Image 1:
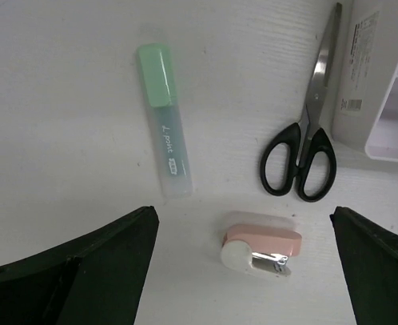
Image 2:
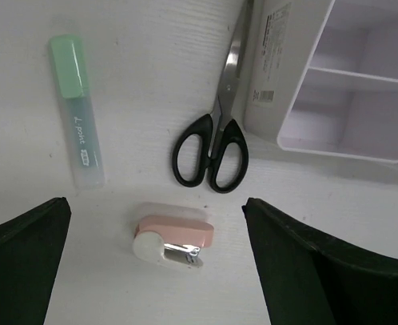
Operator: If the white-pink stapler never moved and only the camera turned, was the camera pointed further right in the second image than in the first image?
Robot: yes
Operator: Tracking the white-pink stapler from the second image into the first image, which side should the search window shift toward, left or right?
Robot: right
